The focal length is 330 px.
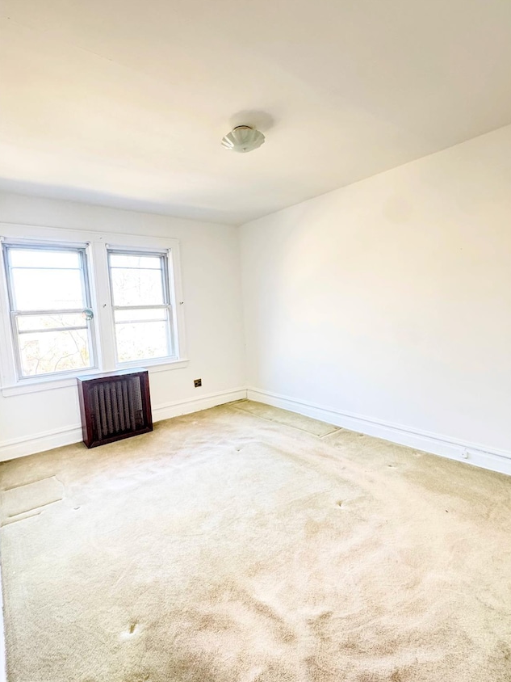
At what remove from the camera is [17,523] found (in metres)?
2.06

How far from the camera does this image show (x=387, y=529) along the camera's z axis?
6.02 feet

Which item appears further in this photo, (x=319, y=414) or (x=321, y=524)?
(x=319, y=414)

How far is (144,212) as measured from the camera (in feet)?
12.0

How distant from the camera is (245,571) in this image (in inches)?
62.8

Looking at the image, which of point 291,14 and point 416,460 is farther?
point 416,460

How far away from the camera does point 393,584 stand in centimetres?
148

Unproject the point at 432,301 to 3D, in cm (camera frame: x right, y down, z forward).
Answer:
(141, -31, 261)

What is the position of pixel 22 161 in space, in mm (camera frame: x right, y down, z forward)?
(-1634, -1258, 2295)

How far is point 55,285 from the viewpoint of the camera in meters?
3.23

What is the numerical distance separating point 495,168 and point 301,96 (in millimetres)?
1474

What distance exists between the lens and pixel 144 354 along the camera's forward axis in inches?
151

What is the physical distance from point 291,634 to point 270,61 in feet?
7.87

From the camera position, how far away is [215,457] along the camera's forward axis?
2.84m

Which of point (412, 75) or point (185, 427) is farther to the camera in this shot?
point (185, 427)

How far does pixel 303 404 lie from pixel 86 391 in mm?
2280

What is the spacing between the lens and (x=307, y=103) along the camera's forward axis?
70.4 inches

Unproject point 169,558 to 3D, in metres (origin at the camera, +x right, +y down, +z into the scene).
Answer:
(-0.44, 1.13, 1.71)

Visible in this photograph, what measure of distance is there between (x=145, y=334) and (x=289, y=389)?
1.83m

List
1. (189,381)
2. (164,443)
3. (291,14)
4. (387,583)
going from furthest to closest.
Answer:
1. (189,381)
2. (164,443)
3. (387,583)
4. (291,14)

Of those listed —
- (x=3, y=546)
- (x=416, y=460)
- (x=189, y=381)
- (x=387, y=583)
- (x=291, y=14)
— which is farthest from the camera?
(x=189, y=381)

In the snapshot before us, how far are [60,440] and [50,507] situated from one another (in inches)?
44.8

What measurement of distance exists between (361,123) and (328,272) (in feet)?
4.91
